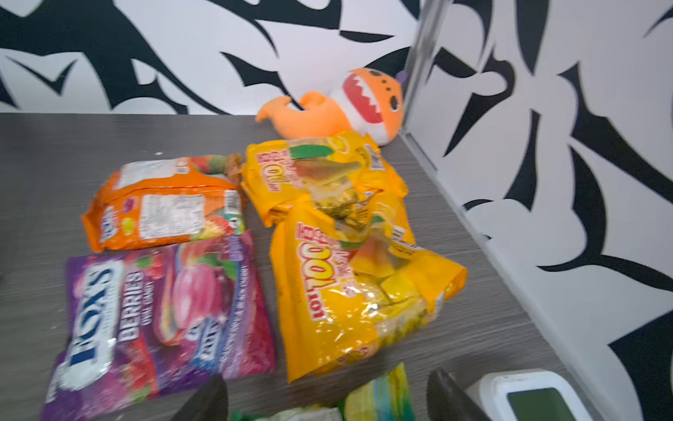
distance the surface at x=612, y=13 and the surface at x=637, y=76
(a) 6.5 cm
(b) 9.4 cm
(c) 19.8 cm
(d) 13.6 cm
a
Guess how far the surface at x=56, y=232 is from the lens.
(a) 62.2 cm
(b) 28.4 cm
b
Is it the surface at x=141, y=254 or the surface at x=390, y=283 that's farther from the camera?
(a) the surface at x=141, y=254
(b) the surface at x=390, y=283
a
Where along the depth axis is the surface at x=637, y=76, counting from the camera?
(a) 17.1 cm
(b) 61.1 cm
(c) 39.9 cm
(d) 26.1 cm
d
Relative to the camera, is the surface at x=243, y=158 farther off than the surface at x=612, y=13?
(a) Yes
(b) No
a
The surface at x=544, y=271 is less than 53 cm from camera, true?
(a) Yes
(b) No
a
